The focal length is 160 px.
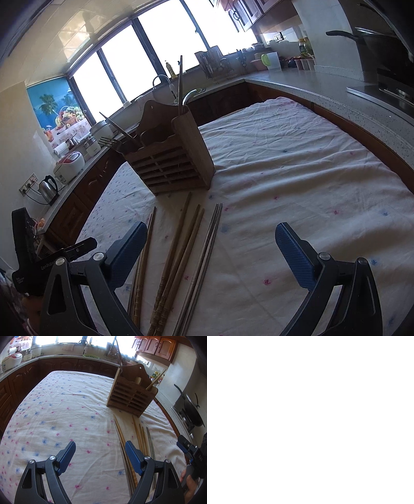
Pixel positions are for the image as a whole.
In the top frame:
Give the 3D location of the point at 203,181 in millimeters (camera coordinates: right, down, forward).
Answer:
(-11, 8, 279)

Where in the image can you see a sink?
(198, 91)

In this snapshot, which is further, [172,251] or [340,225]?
[172,251]

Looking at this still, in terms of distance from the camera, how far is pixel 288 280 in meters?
0.120

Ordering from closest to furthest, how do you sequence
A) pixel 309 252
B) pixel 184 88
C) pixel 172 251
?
pixel 309 252 → pixel 172 251 → pixel 184 88

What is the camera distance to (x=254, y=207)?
21.4 cm

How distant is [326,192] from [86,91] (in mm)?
2800

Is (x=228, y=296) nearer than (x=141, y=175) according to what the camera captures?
Yes

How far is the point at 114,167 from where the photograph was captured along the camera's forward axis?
1359mm

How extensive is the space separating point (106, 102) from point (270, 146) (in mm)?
2402

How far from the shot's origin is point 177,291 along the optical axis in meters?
0.156

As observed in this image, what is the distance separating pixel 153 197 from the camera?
33.9 centimetres

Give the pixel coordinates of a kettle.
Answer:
(49,186)

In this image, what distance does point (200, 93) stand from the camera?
1.199 m

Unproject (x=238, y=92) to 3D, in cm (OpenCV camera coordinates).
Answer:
(23.0, -69.7, 115.3)

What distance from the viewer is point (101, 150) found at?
1457mm

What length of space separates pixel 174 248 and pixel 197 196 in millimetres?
106

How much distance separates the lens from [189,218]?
251 mm

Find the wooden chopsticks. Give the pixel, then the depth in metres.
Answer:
(184, 244), 0.209 metres

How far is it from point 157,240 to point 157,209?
0.078 m
